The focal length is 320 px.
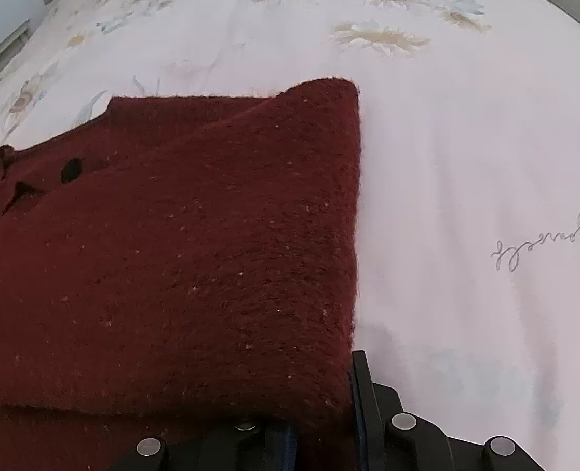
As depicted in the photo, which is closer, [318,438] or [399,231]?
[318,438]

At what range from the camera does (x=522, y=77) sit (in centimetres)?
19.6

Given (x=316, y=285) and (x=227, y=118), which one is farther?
(x=227, y=118)

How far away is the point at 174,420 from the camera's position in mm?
104

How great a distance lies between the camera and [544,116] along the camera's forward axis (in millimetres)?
170

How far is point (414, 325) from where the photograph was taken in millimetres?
117

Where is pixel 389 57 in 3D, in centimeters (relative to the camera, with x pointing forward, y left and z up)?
(21.2, -7.1, 14.0)

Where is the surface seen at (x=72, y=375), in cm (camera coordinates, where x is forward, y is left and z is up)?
(11.0, 10.1, -5.8)

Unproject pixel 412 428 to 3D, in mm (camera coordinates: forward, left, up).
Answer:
(65, -30, -48)

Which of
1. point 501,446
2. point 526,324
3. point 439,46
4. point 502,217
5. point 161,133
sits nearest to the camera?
point 501,446

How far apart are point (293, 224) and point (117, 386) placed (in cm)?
9.7

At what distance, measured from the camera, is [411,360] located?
0.363ft

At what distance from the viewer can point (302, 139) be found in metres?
0.141

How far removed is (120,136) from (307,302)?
7.08 inches

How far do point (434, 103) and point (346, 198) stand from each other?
11.3 centimetres

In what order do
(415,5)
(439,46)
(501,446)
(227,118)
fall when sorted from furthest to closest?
1. (415,5)
2. (439,46)
3. (227,118)
4. (501,446)

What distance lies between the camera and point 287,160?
13.8 cm

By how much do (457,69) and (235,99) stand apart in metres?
0.166

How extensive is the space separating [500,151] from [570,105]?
0.129 metres

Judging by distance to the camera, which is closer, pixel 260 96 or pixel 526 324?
pixel 526 324

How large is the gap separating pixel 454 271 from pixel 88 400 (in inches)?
6.71

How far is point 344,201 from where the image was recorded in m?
0.127

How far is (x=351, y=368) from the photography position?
0.097 m
